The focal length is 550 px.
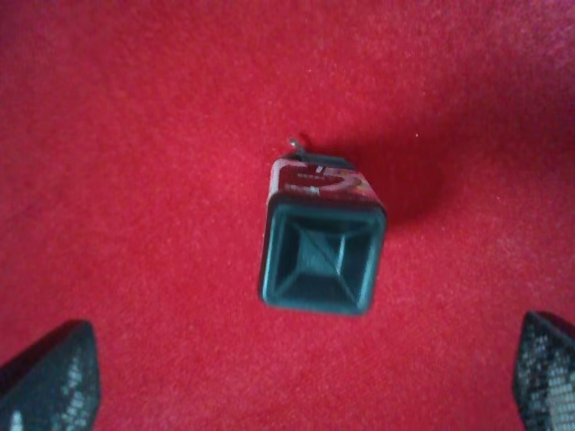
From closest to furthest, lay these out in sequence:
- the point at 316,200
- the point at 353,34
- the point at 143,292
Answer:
the point at 316,200 → the point at 353,34 → the point at 143,292

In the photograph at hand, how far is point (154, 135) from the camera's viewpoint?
9.93 inches

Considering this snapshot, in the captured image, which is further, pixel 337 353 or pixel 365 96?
pixel 337 353

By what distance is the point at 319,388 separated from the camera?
0.936 feet

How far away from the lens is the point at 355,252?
0.187 meters

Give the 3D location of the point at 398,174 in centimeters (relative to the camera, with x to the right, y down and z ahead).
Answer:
(5.1, -1.9, 25.6)

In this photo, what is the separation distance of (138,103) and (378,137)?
110mm

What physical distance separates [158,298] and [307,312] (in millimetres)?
74

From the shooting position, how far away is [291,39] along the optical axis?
242 mm

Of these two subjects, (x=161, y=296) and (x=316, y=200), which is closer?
(x=316, y=200)

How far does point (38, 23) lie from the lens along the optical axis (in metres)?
0.242

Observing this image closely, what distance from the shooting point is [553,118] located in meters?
0.250

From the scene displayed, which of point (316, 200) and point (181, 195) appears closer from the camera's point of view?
point (316, 200)

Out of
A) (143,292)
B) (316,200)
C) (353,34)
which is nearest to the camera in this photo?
(316,200)

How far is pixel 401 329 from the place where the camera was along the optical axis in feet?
0.907

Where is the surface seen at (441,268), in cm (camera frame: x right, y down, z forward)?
(7.4, 2.5, 26.8)

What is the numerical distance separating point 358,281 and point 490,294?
4.53 inches

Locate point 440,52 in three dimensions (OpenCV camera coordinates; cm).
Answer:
(6.7, -7.2, 24.3)

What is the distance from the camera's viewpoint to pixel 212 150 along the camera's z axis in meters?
0.254

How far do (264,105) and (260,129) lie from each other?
11 millimetres

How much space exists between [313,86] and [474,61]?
72mm

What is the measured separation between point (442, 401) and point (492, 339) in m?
0.042

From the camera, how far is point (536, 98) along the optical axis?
24.8 centimetres
